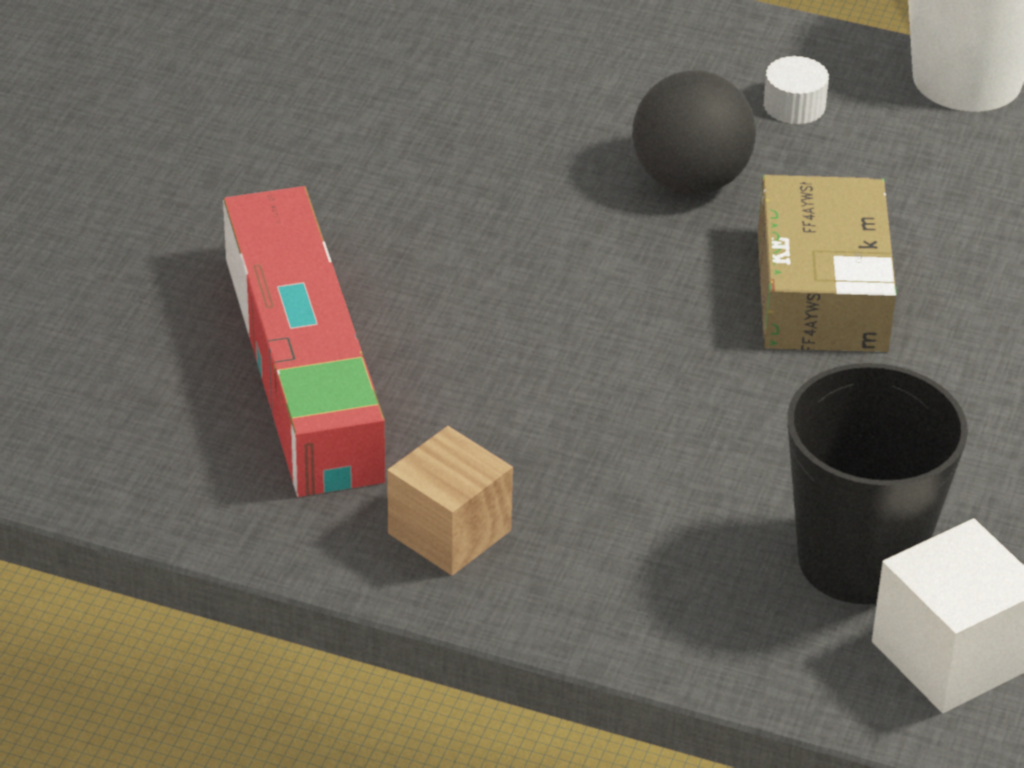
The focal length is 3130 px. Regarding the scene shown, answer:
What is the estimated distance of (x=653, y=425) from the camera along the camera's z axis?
156.2cm

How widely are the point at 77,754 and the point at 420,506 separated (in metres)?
1.033

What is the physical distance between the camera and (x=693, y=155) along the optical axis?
1657mm

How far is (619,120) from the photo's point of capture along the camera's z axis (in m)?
1.749

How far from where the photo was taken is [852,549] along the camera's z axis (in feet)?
4.729

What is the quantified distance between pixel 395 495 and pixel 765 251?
0.261 meters

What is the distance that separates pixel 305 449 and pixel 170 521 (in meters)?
0.074

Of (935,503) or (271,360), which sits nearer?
(935,503)

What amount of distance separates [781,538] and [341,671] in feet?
3.431

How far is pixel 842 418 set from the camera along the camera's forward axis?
147.6 centimetres

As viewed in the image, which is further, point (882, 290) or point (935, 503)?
point (882, 290)

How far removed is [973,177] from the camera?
1717 mm

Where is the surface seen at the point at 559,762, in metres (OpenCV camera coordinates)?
(0.037, 0.295, 2.436)

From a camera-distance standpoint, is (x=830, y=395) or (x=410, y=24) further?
(x=410, y=24)

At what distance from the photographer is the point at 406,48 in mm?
1796

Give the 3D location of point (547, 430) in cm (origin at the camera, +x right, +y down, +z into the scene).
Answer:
(1.8, 2.3, 155.7)

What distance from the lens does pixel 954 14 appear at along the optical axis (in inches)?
67.33
